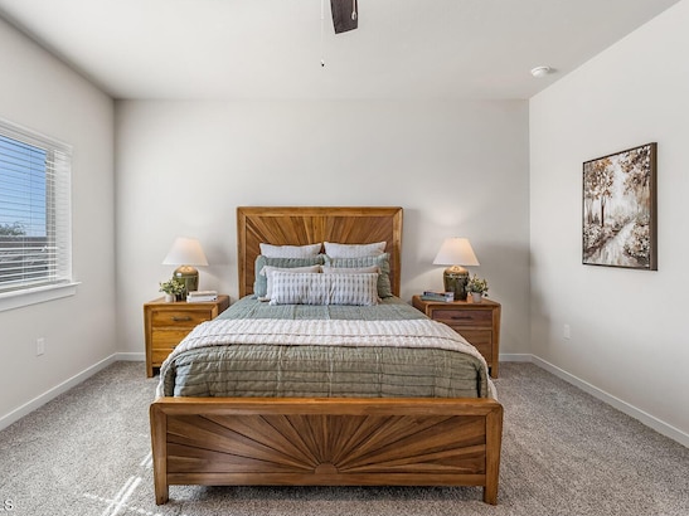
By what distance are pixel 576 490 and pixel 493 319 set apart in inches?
67.7

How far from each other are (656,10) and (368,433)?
120 inches

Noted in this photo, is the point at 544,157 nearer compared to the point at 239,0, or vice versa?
the point at 239,0

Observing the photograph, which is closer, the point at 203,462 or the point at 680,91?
the point at 203,462

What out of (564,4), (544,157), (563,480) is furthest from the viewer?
(544,157)

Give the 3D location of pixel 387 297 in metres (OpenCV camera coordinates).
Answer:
(0.37, 0.35, 3.38)

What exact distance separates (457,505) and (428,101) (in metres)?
3.46

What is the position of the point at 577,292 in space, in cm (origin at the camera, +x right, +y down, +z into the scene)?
(196, 29, 336)

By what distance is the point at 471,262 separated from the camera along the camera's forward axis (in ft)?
11.8

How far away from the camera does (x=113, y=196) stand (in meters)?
3.80

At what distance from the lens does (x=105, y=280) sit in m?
3.65

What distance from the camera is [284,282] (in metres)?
3.05

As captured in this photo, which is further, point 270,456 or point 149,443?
point 149,443

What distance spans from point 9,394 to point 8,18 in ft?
7.93

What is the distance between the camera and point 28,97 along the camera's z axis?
2635mm

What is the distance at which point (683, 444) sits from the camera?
2377 mm

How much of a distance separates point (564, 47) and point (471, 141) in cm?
116

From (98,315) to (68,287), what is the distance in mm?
555

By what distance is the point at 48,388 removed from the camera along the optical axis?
282 cm

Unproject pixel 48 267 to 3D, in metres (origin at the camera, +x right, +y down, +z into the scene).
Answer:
(-2.31, 0.08, 2.95)

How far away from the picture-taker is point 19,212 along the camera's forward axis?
2649 millimetres

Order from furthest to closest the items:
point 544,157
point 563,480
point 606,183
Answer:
point 544,157, point 606,183, point 563,480

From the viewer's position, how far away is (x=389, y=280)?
380 centimetres
